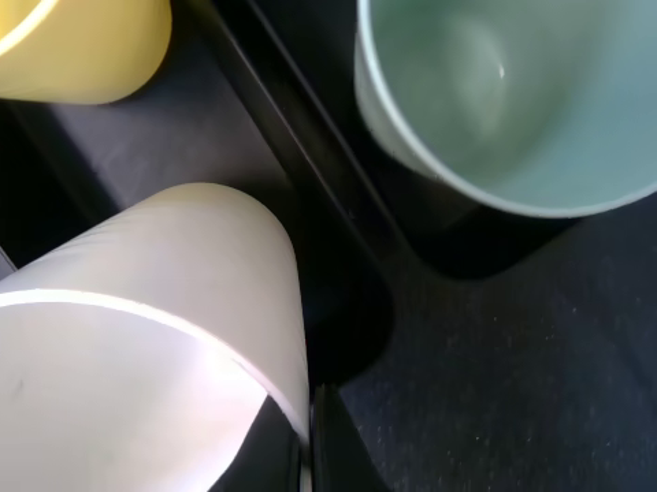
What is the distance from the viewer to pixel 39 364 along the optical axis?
9.6 centimetres

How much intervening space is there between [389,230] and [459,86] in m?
0.054

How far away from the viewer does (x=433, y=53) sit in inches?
6.01

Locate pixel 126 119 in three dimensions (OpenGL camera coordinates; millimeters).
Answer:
(-67, 42, -146)

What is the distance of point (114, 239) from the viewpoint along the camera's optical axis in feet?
0.257

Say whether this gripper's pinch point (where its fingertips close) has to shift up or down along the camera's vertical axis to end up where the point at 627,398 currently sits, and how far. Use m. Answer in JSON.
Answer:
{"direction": "down", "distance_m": 0.021}

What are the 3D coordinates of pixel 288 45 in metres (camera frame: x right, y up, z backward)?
(-0.014, 0.066, -0.148)

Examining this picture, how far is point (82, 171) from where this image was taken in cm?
14.7

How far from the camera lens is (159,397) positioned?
11.6cm

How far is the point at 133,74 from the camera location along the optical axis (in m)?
0.125

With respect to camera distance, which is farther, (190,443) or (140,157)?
(140,157)

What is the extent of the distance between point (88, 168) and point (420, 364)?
134 millimetres

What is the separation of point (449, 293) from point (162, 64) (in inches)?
4.93

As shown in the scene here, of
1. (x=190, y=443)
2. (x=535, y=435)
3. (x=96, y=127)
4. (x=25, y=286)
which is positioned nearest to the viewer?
(x=25, y=286)

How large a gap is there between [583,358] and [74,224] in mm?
187

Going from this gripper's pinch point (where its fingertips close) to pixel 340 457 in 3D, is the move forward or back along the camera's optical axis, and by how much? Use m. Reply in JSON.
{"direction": "back", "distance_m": 0.029}

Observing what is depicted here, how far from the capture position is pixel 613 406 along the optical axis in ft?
0.564

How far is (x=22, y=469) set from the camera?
3.38 inches

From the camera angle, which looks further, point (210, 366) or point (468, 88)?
point (468, 88)

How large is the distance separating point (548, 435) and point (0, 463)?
0.173 m

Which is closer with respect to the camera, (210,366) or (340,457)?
(340,457)

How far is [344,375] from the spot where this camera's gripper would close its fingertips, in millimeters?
66

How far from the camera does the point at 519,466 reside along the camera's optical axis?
0.171 meters

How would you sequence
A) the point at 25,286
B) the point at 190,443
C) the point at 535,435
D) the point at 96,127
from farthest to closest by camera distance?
the point at 535,435, the point at 96,127, the point at 190,443, the point at 25,286

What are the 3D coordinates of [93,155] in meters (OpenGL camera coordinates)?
(-0.079, 0.031, -0.146)

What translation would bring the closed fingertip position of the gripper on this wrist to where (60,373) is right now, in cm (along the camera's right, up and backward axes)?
(-5.7, 0.6, -0.4)
